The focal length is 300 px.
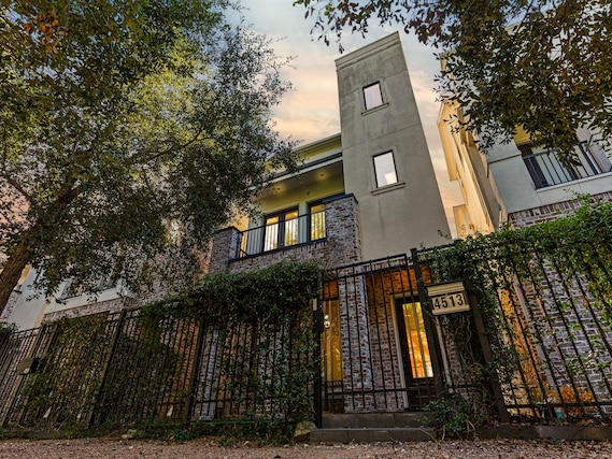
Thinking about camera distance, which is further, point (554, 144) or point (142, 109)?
point (142, 109)

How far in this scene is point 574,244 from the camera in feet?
11.8

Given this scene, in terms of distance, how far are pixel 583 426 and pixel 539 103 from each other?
142 inches

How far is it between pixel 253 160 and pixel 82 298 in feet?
30.0

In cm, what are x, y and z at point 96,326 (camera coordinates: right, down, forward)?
(-475, 220, 710)

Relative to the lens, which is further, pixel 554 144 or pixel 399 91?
pixel 399 91

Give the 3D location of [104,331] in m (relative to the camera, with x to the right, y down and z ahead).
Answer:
(-4.48, 2.28, 6.97)

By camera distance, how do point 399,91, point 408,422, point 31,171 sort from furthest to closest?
1. point 399,91
2. point 31,171
3. point 408,422

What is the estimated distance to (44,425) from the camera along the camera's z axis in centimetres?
629

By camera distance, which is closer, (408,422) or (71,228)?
(408,422)

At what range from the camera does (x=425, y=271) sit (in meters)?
4.71

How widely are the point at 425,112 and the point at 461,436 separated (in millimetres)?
9084

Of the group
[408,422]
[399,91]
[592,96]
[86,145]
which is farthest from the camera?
[399,91]

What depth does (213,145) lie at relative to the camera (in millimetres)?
7668

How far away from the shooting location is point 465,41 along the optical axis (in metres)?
3.89

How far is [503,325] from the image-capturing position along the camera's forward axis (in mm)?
3695

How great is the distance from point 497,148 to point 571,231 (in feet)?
13.3

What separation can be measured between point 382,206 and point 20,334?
10777 mm

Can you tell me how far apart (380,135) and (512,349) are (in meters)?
7.53

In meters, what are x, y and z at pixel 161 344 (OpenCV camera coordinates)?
(-2.84, 2.27, 6.13)

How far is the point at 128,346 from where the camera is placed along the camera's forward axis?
20.8ft

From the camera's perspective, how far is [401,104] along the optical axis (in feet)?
31.6

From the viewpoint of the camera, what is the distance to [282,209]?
1166 cm
